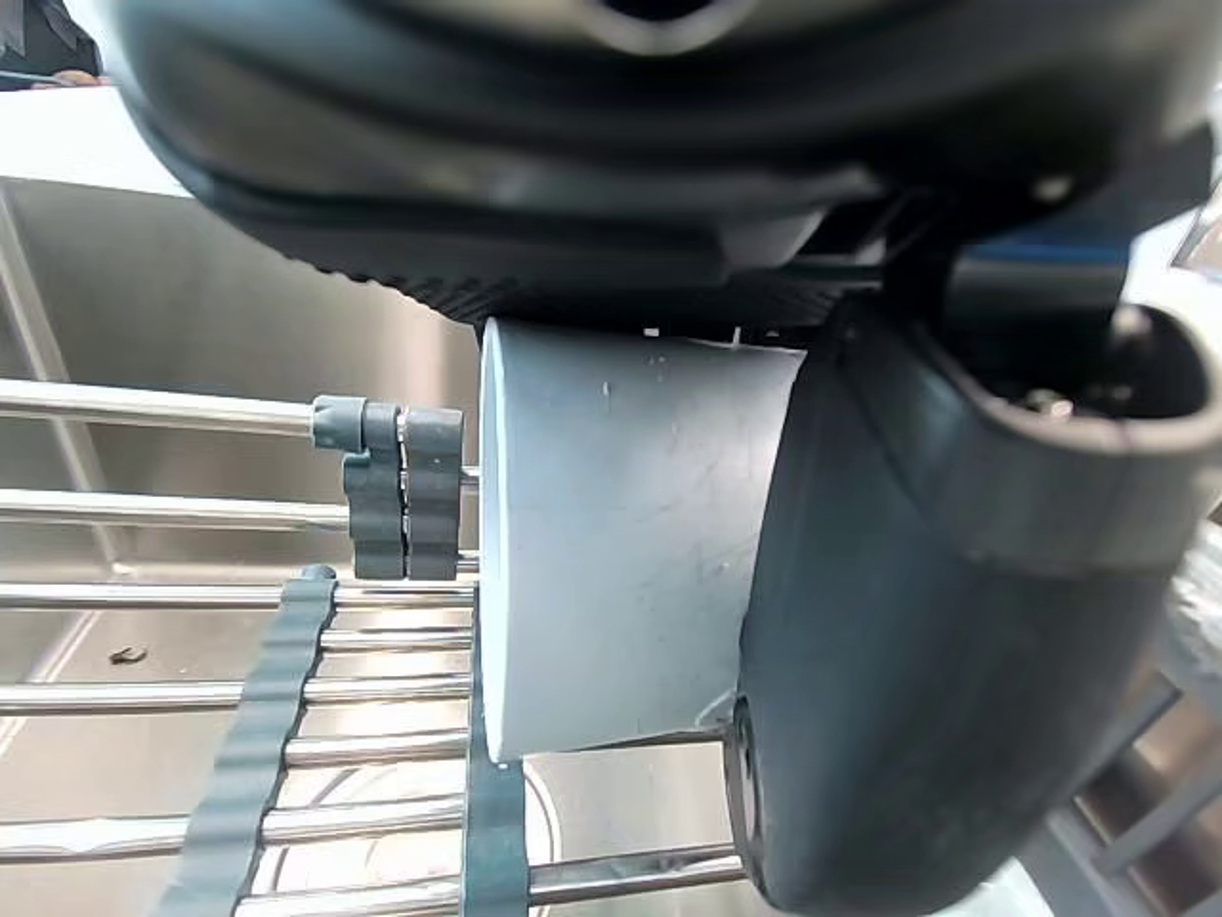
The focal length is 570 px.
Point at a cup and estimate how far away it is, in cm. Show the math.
Pixel: (611, 554)
Edge pixels: (604, 746), (644, 339)
Apparent span = √((644 - 604)² + (746 - 339)²) = 409 px
Physical span ≈ 5.8 cm
Distance = focal length · physical span / apparent span = 570 · 5.8 / 409 = 8.1 cm
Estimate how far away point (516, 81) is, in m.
0.040
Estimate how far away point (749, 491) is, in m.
0.078
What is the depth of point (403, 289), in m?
0.065
